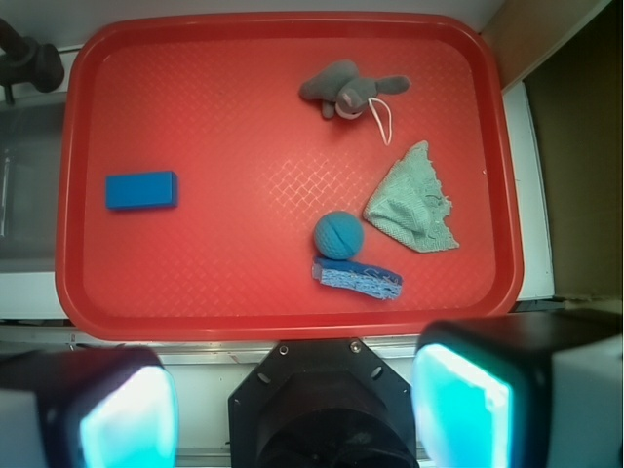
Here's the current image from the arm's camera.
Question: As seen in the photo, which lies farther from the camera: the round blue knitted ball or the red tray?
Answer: red tray

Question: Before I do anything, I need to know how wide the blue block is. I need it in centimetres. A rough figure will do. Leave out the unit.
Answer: 3

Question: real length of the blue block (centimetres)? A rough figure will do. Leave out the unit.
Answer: 6

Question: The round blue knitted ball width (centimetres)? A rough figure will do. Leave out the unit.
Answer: 4

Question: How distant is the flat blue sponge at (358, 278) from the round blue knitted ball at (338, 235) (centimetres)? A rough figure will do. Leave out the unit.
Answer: 4

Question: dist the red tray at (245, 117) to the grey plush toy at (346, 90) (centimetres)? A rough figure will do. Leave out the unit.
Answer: 9

